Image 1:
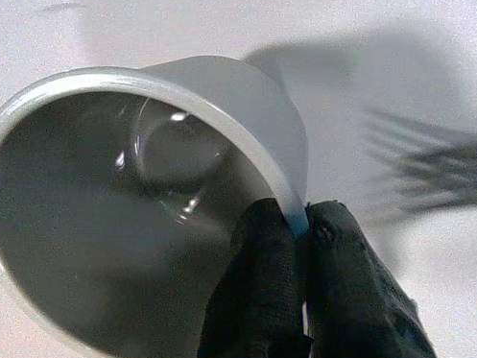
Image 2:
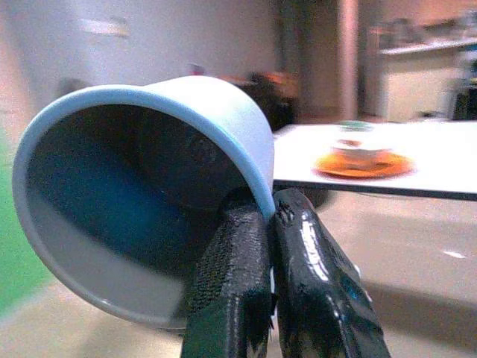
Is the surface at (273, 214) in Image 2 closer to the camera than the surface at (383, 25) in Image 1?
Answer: yes
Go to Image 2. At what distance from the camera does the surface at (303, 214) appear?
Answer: approx. 7.6cm
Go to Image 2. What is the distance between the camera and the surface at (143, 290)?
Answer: approx. 10.9cm
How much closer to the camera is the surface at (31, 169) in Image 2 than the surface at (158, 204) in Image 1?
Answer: 8.4cm
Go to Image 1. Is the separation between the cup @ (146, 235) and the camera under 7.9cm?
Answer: no
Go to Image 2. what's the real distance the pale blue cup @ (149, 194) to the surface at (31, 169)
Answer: approx. 6.7cm
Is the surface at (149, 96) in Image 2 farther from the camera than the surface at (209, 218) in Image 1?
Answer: no
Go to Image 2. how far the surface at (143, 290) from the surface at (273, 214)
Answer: approx. 6.1cm
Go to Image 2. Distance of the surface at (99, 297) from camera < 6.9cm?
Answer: no
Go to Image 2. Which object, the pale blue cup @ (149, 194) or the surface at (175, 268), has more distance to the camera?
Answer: the pale blue cup @ (149, 194)
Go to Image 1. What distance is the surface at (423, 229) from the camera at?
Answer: approx. 15.8cm
